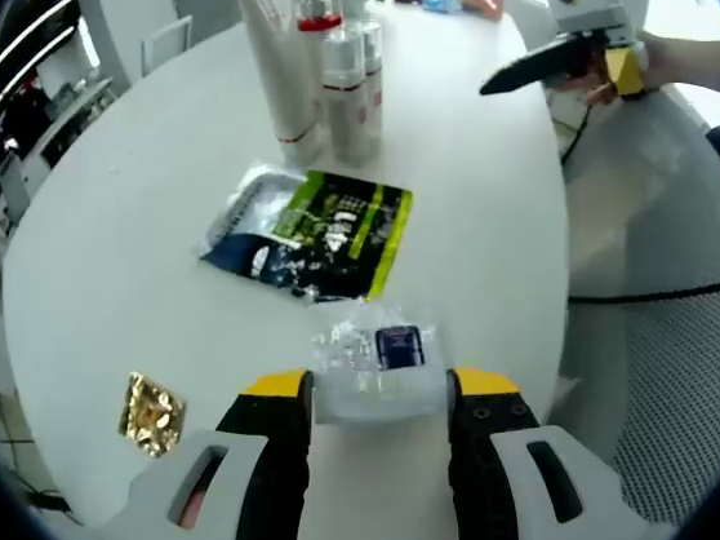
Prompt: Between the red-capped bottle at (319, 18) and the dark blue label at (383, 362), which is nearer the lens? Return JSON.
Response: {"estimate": "dark blue label"}

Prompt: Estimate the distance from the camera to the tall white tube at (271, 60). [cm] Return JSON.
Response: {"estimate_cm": 15.8}

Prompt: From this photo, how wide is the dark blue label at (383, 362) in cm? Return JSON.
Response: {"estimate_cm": 2.2}

